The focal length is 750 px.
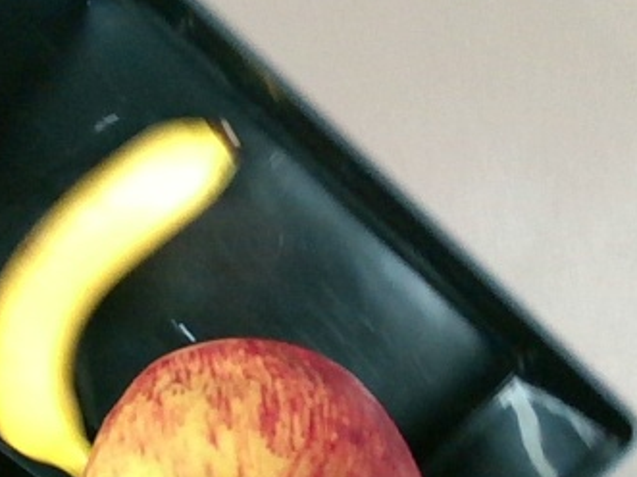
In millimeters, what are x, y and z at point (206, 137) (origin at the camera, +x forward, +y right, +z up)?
(336, -50, 45)

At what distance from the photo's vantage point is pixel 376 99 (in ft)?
1.231

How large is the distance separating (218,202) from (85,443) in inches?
5.42

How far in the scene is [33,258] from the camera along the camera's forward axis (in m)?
0.324

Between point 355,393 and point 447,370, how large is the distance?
0.875 feet

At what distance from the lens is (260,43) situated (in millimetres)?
366

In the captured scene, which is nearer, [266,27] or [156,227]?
[156,227]

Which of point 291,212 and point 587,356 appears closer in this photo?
point 291,212

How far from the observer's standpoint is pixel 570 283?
39.6 cm

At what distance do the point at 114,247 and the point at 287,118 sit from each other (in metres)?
0.095

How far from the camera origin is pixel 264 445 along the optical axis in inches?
4.83

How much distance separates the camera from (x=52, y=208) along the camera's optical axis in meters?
0.365

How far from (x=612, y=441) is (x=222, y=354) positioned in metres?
0.281

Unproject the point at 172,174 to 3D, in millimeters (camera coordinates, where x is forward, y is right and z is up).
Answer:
(329, -64, 28)

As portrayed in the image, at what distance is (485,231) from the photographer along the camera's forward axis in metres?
0.389

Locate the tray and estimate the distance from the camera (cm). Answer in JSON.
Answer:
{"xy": [306, 268], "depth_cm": 38.2}

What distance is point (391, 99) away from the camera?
14.80 inches

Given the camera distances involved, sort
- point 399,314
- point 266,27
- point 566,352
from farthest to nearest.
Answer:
point 399,314
point 266,27
point 566,352
